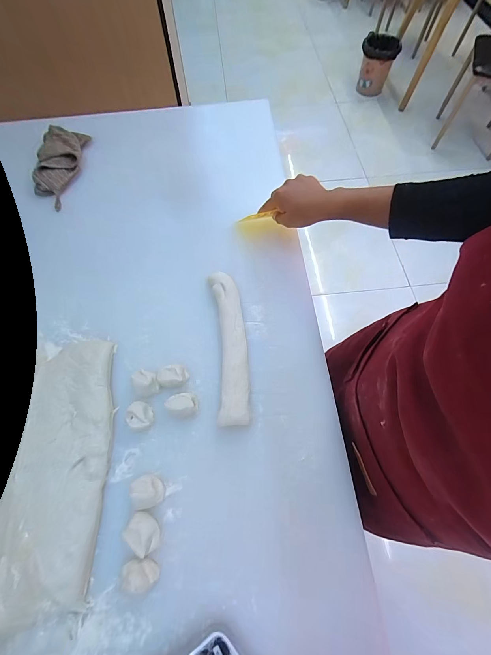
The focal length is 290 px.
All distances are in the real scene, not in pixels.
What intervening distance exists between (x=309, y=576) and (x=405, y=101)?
2525 mm

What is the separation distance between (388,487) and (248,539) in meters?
0.181

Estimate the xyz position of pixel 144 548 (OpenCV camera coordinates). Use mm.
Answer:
(-118, 257, 335)

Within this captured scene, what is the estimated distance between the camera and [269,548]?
1.148ft

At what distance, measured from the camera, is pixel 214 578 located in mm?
335

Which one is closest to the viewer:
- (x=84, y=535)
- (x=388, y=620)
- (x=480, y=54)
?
(x=388, y=620)

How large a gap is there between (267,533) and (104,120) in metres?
0.889

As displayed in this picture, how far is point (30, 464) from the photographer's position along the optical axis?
0.359 m

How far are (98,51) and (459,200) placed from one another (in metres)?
1.695

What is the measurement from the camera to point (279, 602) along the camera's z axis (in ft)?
1.056

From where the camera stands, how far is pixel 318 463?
0.384m

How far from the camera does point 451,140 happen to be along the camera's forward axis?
1.834 metres

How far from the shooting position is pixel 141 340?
1.511 feet

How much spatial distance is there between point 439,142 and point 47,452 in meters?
2.485

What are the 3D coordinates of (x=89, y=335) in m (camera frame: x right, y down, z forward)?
(-0.253, 0.013, 0.464)

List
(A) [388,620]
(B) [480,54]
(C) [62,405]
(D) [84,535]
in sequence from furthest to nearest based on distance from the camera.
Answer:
(B) [480,54] → (C) [62,405] → (D) [84,535] → (A) [388,620]

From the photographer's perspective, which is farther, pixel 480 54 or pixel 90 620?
pixel 480 54

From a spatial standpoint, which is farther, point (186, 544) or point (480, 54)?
point (480, 54)

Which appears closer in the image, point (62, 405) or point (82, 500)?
point (82, 500)

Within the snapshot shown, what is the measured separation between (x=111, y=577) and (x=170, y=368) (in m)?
0.253

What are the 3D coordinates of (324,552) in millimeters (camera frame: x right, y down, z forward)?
(95, 272, 346)

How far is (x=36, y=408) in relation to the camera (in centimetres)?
39.9

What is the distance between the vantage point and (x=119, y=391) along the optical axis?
42.9 cm
